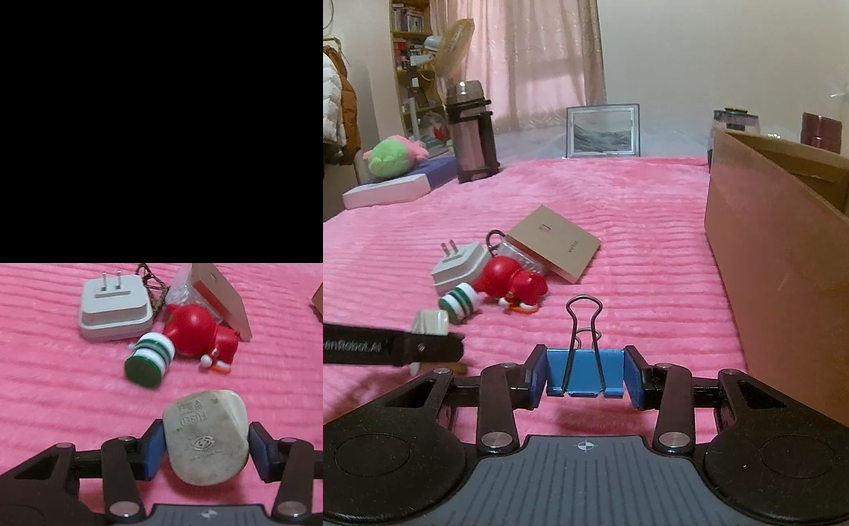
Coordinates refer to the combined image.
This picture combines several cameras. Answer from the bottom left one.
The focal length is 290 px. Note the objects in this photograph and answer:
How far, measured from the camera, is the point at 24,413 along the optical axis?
174 mm

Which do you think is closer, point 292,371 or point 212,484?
point 212,484

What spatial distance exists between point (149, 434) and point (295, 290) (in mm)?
392

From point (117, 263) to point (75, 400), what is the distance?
20.9cm

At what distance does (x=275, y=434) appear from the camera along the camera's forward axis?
0.694 feet

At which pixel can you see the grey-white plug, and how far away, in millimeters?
(206, 440), 134 millimeters

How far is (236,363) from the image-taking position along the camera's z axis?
0.26 metres

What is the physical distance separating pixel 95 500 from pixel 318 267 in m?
0.66

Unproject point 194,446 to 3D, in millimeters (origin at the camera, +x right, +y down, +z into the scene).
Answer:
(15, 25, 136)

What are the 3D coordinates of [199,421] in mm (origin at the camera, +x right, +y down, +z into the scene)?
(18, 13, 135)

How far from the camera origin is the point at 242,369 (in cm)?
25.3

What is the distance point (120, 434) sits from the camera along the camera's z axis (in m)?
0.18

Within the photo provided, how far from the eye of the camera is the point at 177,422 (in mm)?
139

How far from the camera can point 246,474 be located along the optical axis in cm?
18.0

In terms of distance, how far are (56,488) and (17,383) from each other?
0.14 m

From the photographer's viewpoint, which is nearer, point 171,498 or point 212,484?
point 212,484

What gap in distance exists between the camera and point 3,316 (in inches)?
8.83

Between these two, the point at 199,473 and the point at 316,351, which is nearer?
the point at 199,473
